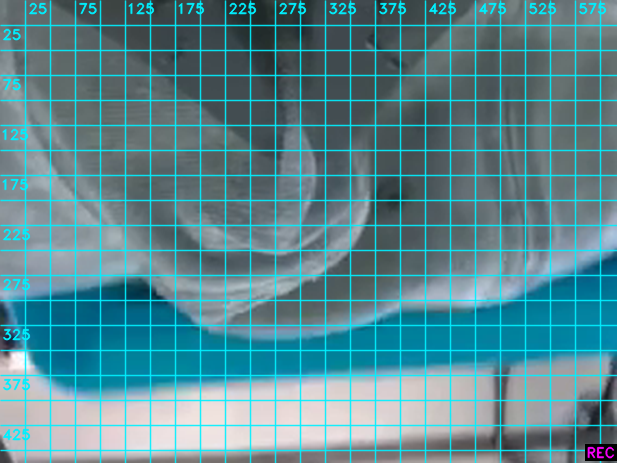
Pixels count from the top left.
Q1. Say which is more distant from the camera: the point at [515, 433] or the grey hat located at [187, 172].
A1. The point at [515, 433] is deeper.

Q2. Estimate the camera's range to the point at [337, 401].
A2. 1.491 m.

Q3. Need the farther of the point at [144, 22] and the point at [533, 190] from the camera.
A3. The point at [533, 190] is farther.

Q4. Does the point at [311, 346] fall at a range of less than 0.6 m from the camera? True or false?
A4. True.

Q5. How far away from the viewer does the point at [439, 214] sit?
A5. It's roughly 0.132 m from the lens.

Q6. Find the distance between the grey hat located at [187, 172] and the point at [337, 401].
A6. That's roughly 1.426 m.

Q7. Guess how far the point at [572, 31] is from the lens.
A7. I'd estimate 0.128 m.

